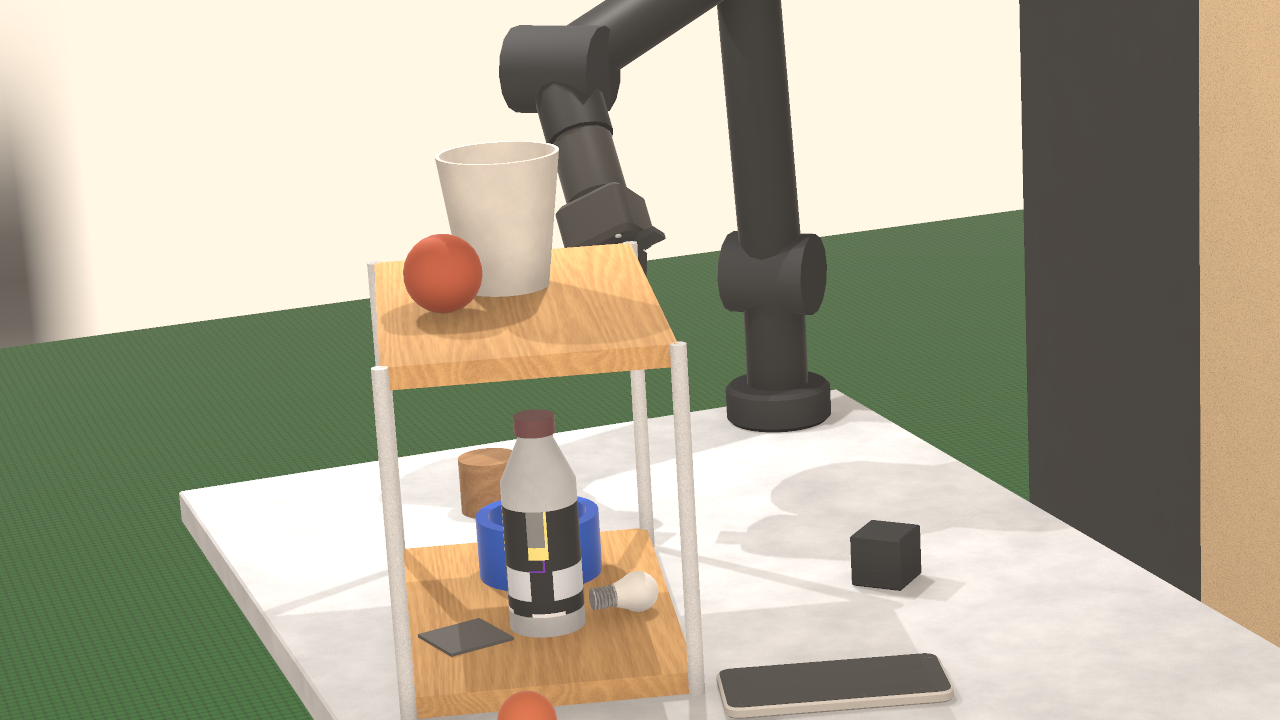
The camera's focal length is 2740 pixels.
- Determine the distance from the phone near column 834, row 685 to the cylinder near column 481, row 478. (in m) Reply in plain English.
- 0.51 m
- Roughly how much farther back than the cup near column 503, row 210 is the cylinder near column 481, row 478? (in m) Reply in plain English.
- Around 0.32 m deeper.
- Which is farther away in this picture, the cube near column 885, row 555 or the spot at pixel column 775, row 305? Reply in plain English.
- The more distant is the spot at pixel column 775, row 305.
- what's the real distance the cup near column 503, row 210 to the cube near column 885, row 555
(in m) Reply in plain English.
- Best guess: 0.40 m.
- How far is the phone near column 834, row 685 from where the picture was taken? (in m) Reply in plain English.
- About 1.88 m.
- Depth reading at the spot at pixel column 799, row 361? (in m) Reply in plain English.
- It's roughly 2.51 m from the lens.
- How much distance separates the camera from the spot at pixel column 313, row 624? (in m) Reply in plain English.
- Maybe 2.08 m.
